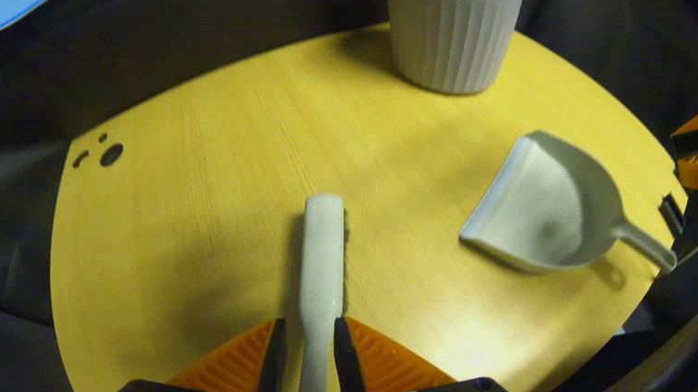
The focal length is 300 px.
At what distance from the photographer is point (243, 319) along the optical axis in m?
0.206

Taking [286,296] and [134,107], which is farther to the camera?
[134,107]

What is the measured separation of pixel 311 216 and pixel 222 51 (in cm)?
33.8

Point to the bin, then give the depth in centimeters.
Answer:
(453, 20), 21.4 centimeters

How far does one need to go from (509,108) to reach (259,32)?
355 mm

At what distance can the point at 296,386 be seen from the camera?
0.557ft

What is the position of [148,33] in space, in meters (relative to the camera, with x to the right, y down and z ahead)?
(-0.248, -0.243, 0.256)

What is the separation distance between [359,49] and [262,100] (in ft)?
0.548

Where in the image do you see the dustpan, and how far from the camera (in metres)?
(547,208), 0.230 metres

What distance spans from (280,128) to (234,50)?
0.191 metres

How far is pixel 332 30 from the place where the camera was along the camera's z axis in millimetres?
395

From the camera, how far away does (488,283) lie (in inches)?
8.19

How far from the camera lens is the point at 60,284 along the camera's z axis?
0.213 metres

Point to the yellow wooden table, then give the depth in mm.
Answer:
(173, 241), 246 mm

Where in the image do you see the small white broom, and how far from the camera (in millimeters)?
(323, 249), 178 millimeters

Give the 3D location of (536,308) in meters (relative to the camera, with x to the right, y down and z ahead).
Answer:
(0.160, 0.104, 0.191)

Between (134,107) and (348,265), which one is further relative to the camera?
(134,107)

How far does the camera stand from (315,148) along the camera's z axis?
28.7 centimetres

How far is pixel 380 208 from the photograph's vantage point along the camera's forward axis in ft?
0.824

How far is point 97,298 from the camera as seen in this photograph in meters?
0.210
